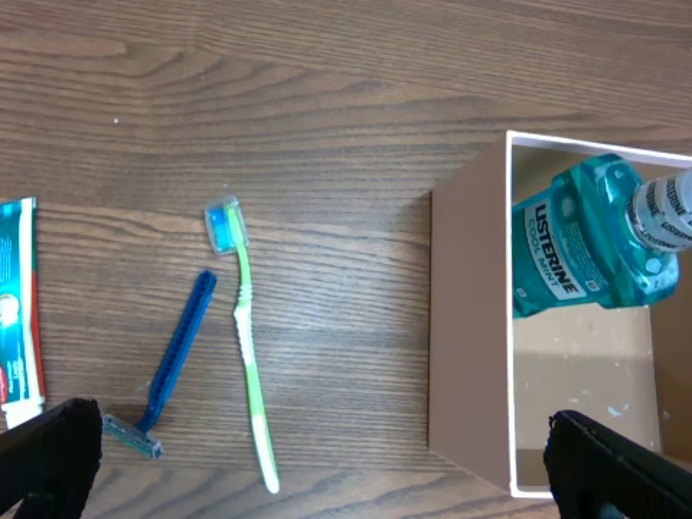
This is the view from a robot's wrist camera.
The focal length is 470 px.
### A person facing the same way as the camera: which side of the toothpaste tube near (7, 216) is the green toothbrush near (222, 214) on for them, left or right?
right

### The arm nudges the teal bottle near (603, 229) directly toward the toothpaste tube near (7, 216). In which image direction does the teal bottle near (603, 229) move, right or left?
left

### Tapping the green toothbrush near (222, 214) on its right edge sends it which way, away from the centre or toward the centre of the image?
away from the centre

